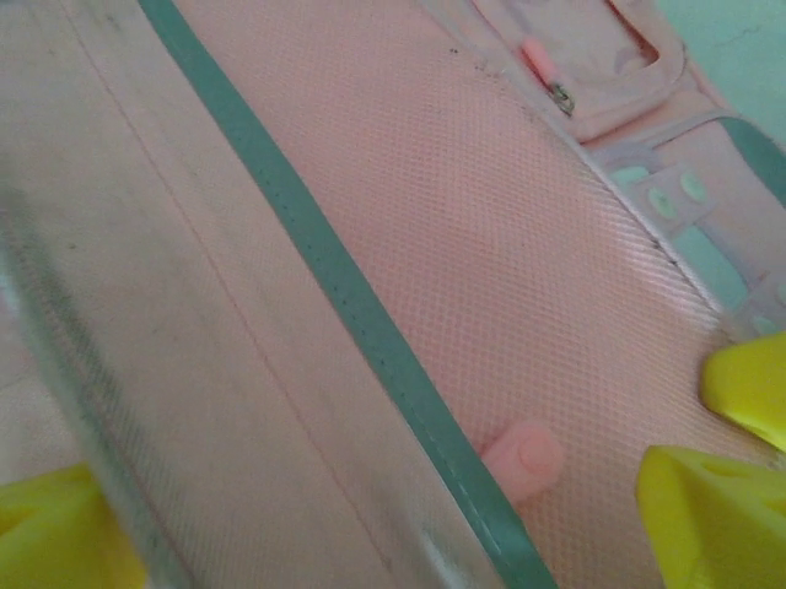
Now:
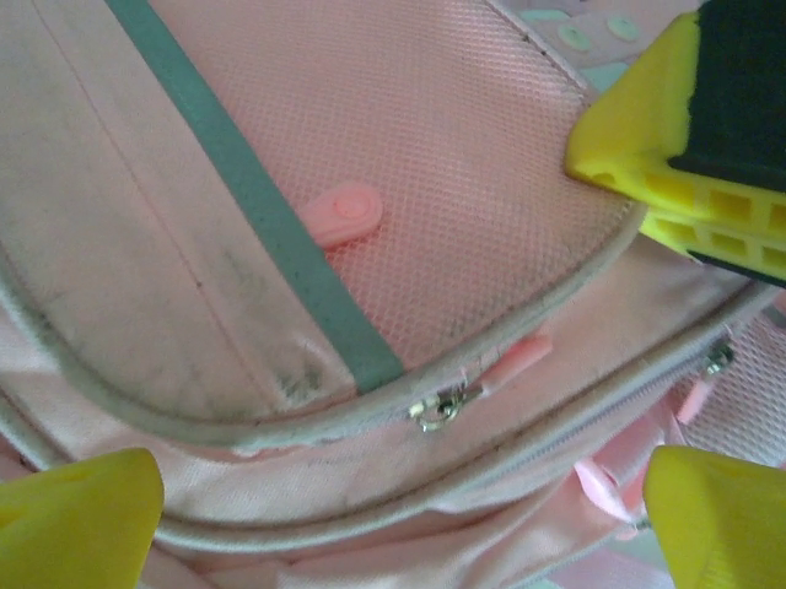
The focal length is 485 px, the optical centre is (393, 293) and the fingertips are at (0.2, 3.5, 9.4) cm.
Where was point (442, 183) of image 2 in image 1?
[607, 418]
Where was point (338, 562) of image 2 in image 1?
out of view
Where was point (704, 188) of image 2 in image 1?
out of view
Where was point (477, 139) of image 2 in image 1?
[628, 362]
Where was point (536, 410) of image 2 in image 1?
out of view
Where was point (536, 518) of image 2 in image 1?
out of view
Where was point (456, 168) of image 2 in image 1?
[616, 400]
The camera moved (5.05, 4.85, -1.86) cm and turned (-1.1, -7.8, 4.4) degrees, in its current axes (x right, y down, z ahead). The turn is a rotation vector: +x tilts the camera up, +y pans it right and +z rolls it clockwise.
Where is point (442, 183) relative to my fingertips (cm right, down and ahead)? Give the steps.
Same point in image 1: (607, 418)
Lens distortion: small
Without the rotation = (607, 418) rotated by (1.1, 7.8, -4.4) degrees = (700, 397)
Parallax in x = 700 - 442 = 258 px
Pixels from centre = 700 - 393 = 307 px
Depth = (focal length * move right - pixels from centre * move ahead) / parallax = (485 * 5.05 - 307 * (-1.86)) / 258 = (2449.25 - (-571.02)) / 258 = 3020.27 / 258 = 11.7 cm
Right of the camera = (x - centre x) * depth / focal length = (442 - 393) * 11.7 / 485 = 1.2 cm
Down from the camera = (y - centre y) * depth / focal length = (183 - 293) * 11.7 / 485 = -2.7 cm
From the fingertips = (right, down, depth) - fingertips = (1.2, -2.7, 11.7) - (0.2, 3.5, 9.4) = (1.0, -6.2, 2.3) cm
Between the fingers? no
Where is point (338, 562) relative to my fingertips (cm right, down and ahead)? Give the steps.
Same point in image 1: out of view, so can't triangulate
Depth ~ 13.6 cm
Right of the camera = (x - centre x) * depth / focal length = (338 - 393) * 13.6 / 485 = -1.5 cm
Down from the camera = (y - centre y) * depth / focal length = (562 - 293) * 13.6 / 485 = 7.5 cm
From the fingertips = (right, down, depth) - fingertips = (-1.5, 7.5, 13.6) - (0.2, 3.5, 9.4) = (-1.7, 4.0, 4.2) cm
Between the fingers? no
